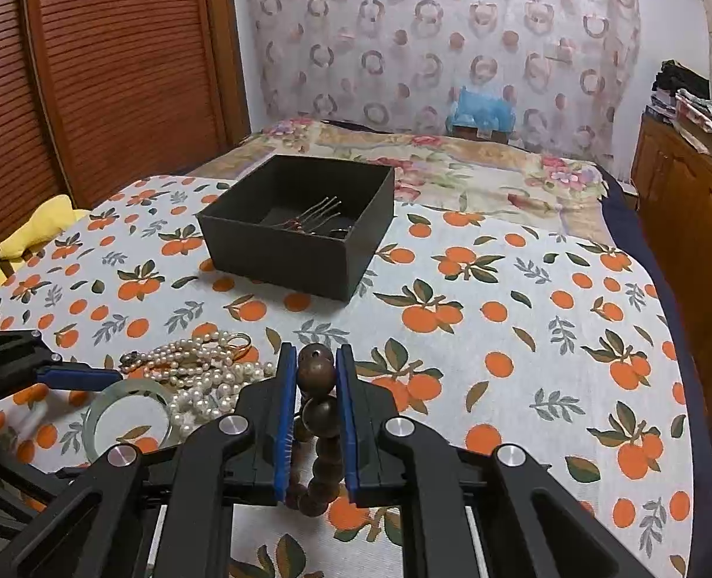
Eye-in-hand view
The spot at (157, 274) is at a depth of 12 inches.
Seen from the camera, the yellow cloth located at (36, 229) lies at a depth of 20 inches.
The bed located at (494, 341) has a depth from the camera of 9 inches.
Looking at the box located at (301, 253) and the metal hair comb located at (324, 215), the camera sits closer to the box.
In this image, the depth of the spot at (565, 405) is roughly 8 inches.
Relative to the camera, the spot at (234, 540) sits at a depth of 6 inches.
Measured in 3D, the distance from the spot at (234, 540) to the box located at (301, 253) is 7 inches.
Looking through the camera, the spot at (545, 309) is about 10 inches away.
